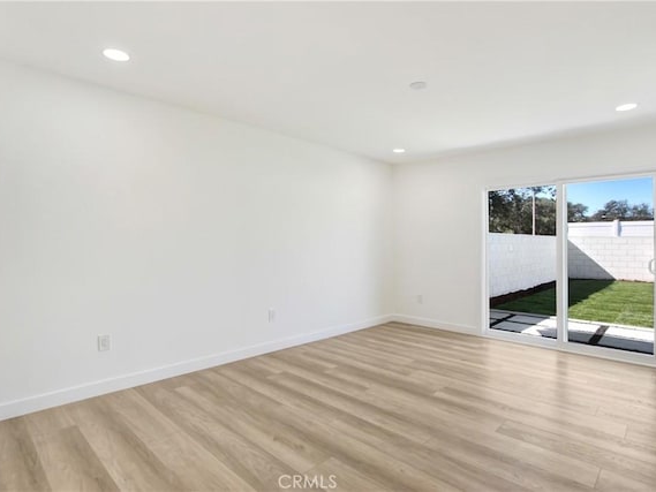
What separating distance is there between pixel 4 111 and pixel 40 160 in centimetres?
37

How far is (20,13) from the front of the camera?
2.06 metres

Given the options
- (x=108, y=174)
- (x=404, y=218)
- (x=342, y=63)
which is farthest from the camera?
(x=404, y=218)

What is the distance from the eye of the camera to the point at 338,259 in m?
4.92

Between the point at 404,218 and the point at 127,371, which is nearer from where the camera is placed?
the point at 127,371

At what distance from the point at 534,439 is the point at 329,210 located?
3.36 metres

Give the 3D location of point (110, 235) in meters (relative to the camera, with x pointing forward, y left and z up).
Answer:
(3.01, 1.79, 0.09)

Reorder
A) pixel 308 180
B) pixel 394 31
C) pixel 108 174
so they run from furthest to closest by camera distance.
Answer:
pixel 308 180 > pixel 108 174 > pixel 394 31

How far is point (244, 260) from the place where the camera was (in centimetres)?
390

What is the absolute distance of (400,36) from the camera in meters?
2.18

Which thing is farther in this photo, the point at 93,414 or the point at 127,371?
the point at 127,371

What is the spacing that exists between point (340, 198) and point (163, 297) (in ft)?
8.59

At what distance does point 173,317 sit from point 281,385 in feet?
3.94

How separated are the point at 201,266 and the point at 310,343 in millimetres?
1705

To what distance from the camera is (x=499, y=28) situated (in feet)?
6.79

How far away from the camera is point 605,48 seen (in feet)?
7.36

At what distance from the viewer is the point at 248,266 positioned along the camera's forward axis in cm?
393

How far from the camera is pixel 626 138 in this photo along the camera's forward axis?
3737 millimetres

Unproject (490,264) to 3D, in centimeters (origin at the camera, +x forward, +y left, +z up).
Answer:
(487, -225, -25)

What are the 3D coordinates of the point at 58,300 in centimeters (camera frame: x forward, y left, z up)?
(277, 204, -41)

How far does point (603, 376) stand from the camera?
3.27 metres

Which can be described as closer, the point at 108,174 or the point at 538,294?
the point at 108,174

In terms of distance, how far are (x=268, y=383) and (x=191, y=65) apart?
261 cm
